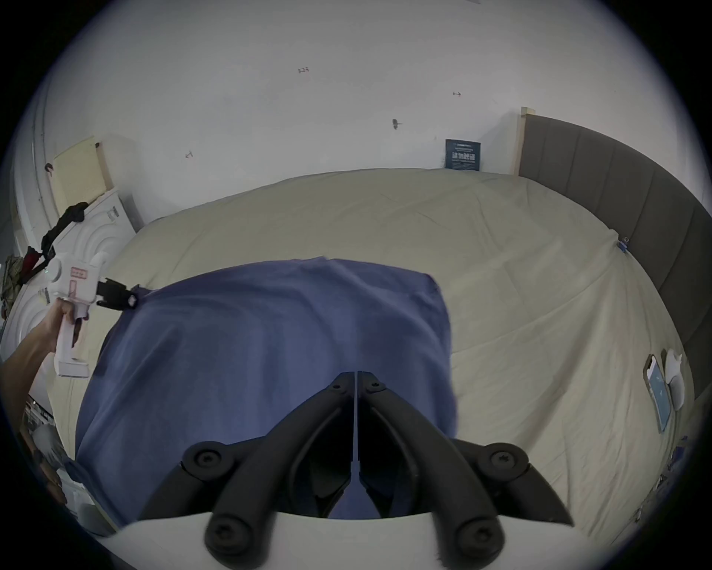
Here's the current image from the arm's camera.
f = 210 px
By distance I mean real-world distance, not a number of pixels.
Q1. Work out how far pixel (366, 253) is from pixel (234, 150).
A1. The actual distance between pixel (366, 253) and pixel (234, 150) is close to 883 mm.

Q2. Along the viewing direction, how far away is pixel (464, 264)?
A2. Pixel (464, 264) is at a depth of 274 mm.

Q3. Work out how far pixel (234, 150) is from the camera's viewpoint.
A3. Looking through the camera, pixel (234, 150) is about 711 mm away.

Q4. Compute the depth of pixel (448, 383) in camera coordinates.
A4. The estimated depth of pixel (448, 383) from the camera is 159 mm.

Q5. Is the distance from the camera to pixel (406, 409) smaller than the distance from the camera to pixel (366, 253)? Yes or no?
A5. Yes.

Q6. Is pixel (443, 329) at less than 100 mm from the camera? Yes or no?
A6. No.

